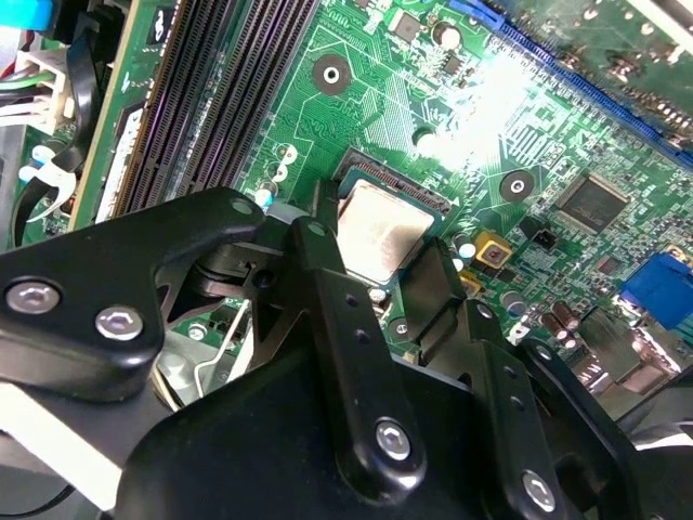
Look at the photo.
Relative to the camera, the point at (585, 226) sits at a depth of 16.3cm.
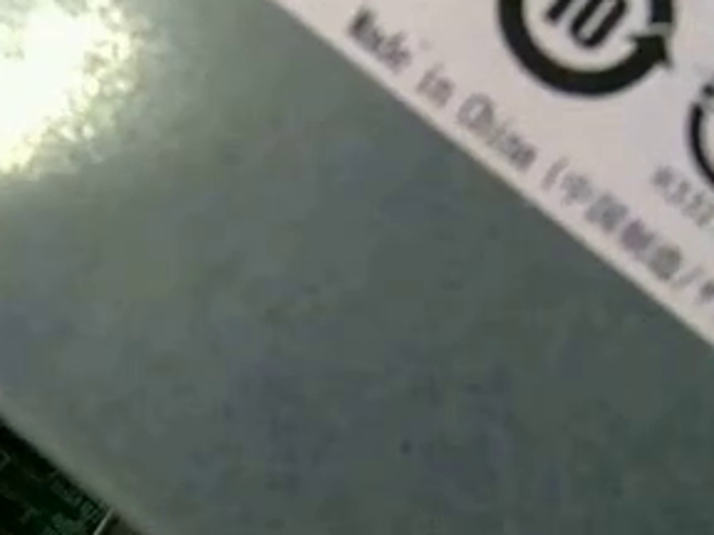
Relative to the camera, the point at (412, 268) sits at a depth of 3.7cm.
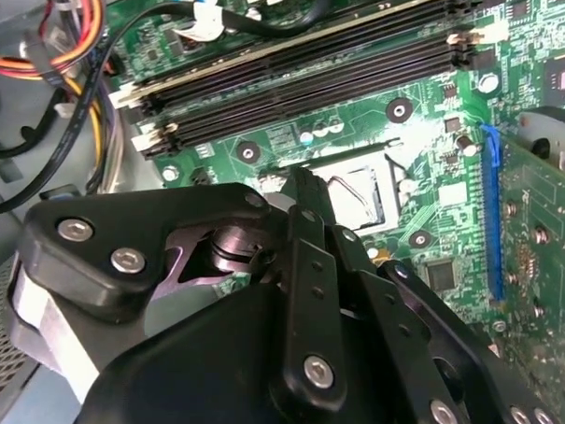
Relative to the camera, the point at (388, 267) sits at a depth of 12.1cm.
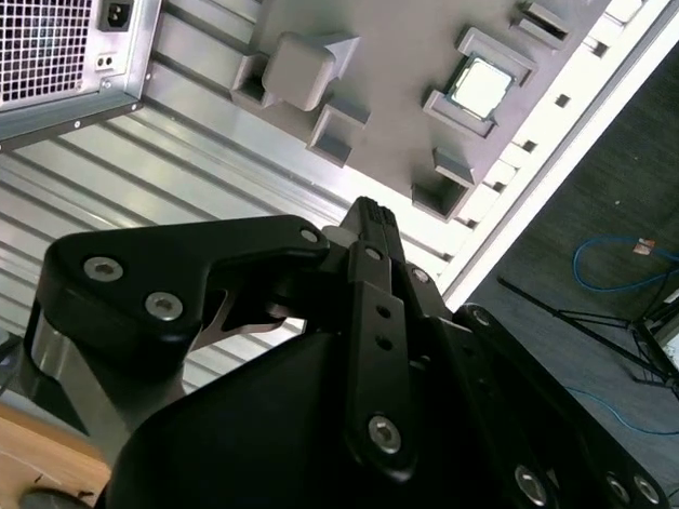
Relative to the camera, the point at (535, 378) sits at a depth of 10.2cm.
